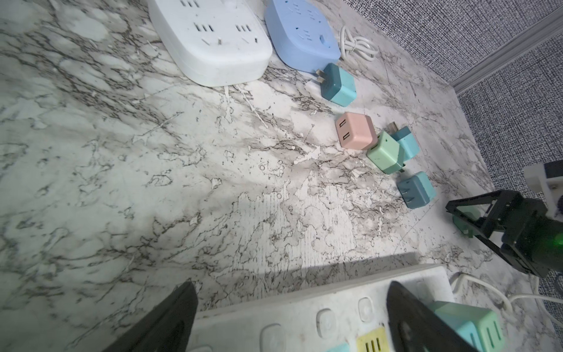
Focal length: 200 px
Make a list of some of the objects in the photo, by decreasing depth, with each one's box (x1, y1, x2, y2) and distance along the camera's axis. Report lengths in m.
white cable: [340, 26, 379, 61]; 0.408 m
white cable: [452, 274, 563, 329]; 0.334 m
blue plug adapter: [389, 122, 420, 161]; 0.305 m
blue plug adapter: [397, 171, 437, 209]; 0.277 m
blue plug adapter: [316, 63, 357, 106]; 0.263 m
blue plug adapter: [264, 0, 340, 73]; 0.249 m
pink plug adapter: [335, 112, 378, 150]; 0.247 m
white power strip: [148, 0, 272, 87]; 0.176 m
white power strip: [187, 265, 454, 352]; 0.153 m

